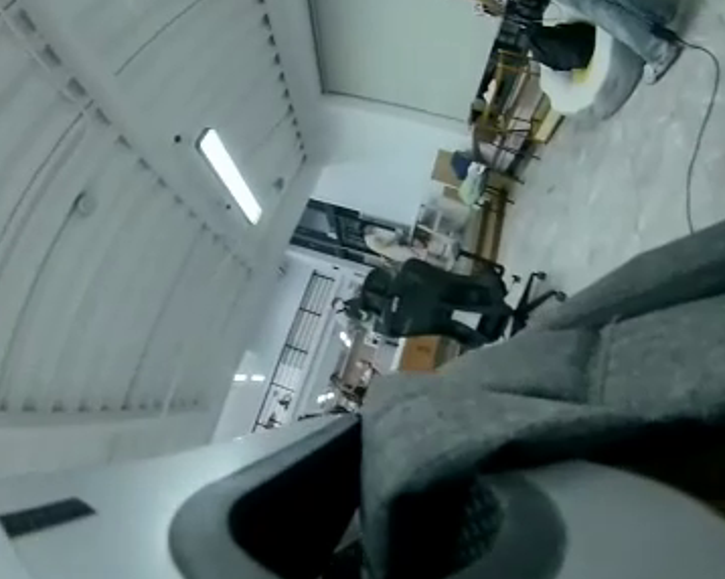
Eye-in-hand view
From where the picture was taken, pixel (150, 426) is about 228 centimeters away.
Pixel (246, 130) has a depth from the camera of 272 centimeters.
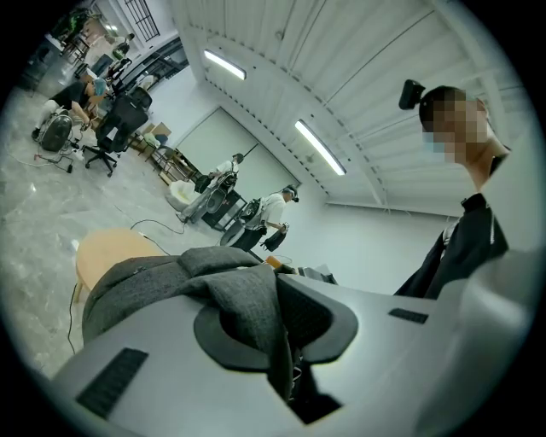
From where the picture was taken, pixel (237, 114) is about 298 centimeters away.
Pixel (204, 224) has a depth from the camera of 269 centimeters.
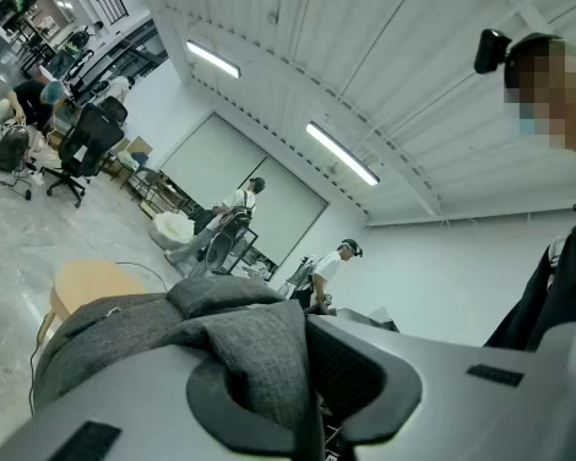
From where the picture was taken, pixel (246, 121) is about 361 centimeters away.
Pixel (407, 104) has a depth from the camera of 135 centimeters.
